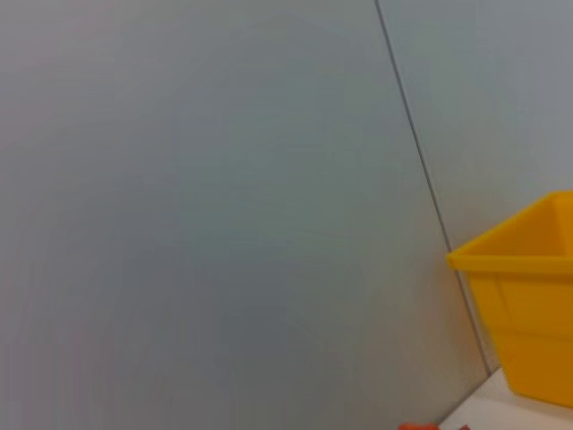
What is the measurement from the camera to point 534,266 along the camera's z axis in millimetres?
341

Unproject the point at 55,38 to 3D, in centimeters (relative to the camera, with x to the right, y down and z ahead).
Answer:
(-11.6, -9.3, 28.4)

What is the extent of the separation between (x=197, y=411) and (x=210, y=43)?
21.3cm

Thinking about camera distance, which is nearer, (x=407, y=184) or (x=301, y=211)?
(x=301, y=211)

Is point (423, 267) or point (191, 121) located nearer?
point (191, 121)

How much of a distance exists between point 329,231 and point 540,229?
0.193 meters

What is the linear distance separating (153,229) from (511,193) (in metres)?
0.338

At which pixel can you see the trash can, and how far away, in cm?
[524, 332], 37.7 cm

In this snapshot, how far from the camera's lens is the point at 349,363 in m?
0.369

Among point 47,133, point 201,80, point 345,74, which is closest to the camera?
point 47,133

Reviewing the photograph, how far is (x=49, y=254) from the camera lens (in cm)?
27.0

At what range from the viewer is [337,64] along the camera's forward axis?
0.382 metres

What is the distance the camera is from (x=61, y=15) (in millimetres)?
287

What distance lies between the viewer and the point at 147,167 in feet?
0.983

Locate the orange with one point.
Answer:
[416,426]

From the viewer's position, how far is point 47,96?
0.915ft

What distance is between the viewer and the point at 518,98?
20.06 inches

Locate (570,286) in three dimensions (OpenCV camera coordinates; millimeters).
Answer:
(174, 41, 331)

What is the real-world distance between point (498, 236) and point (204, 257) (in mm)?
233
